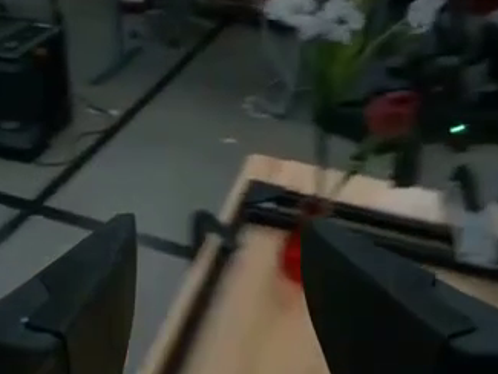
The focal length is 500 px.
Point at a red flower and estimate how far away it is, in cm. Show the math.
Position in the image: (394, 129)
Edges: (365, 115), (416, 115)
Apparent size = 416 - 365 = 51 px
True size ≈ 4.7 cm
Depth = focal length * true size / apparent size = 500 * 4.7 / 51 = 46.1 cm
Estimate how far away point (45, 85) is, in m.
2.495
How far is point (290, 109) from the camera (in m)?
3.058
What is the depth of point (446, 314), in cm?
6.3
